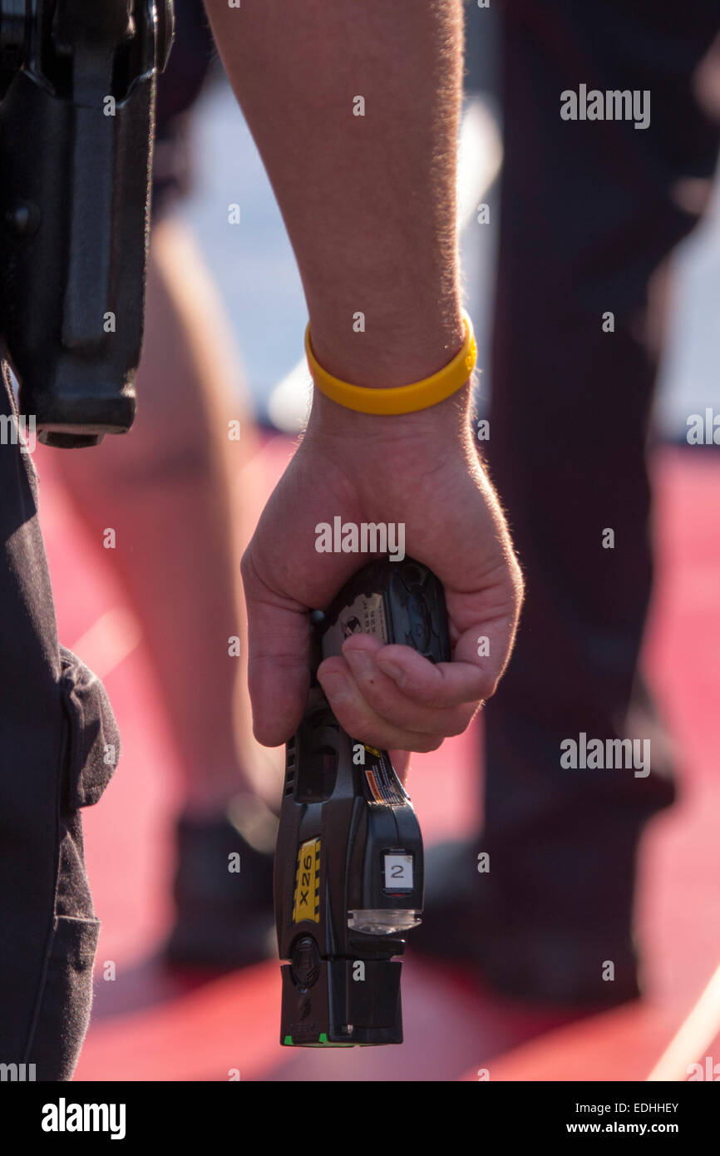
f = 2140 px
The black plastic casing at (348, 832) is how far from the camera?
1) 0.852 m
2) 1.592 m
1) 0.852 m
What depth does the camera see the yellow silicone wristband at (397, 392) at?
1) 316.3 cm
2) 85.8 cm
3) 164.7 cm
2) 85.8 cm
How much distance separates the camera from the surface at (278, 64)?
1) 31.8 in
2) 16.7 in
1) 31.8 in
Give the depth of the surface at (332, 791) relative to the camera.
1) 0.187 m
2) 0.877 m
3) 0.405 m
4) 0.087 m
2) 0.877 m
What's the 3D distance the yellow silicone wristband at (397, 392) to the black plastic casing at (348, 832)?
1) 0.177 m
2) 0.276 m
1) 0.177 m
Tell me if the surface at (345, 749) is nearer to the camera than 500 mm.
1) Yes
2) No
2) No
